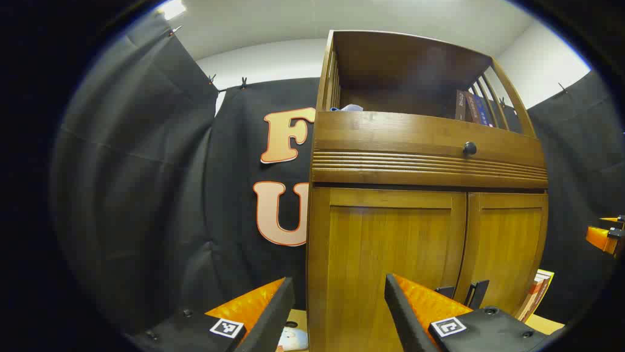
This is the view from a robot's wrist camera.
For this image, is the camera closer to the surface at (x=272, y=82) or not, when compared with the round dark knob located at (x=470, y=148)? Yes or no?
No.

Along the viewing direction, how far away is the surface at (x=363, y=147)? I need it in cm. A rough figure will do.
Close to 33 cm.

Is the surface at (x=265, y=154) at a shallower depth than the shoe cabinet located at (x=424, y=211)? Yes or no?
No.

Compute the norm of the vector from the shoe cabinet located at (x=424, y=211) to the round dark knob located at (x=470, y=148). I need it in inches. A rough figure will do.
The distance is about 7 in.

